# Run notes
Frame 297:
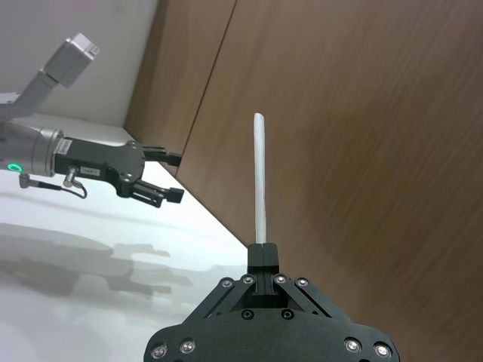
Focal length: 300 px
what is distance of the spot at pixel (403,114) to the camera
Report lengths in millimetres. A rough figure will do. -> 415mm
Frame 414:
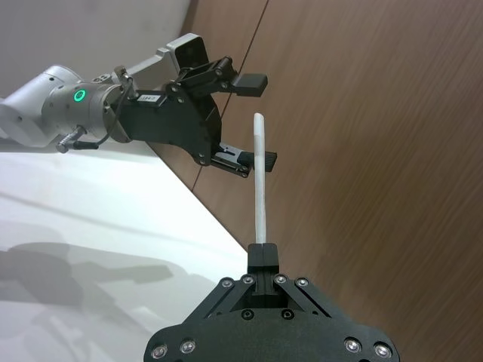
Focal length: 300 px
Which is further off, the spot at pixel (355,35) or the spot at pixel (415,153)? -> the spot at pixel (355,35)
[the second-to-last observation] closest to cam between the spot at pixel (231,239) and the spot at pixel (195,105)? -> the spot at pixel (231,239)
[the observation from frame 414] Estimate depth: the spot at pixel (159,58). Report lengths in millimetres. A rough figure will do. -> 333mm
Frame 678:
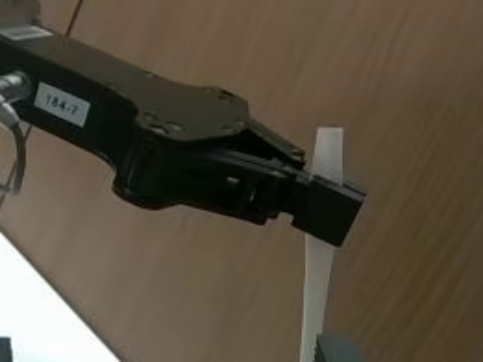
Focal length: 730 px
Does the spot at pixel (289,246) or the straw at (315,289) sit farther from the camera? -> the spot at pixel (289,246)
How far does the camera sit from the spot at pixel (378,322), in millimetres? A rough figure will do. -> 495mm
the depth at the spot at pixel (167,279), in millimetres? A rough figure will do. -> 612mm
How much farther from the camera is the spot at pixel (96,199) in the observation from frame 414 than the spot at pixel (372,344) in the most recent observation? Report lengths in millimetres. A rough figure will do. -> 86mm
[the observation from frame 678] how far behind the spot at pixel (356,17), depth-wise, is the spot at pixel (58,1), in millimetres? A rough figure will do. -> 199mm
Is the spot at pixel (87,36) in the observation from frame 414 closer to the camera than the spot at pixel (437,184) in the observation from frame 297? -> no
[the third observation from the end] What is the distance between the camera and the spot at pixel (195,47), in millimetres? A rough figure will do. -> 732mm
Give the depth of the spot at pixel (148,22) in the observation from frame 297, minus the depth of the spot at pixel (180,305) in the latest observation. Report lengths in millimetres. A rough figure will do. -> 257mm
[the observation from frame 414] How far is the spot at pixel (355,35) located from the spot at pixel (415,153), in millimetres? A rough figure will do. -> 222mm
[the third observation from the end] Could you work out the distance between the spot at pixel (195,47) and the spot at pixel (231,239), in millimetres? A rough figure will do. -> 479mm
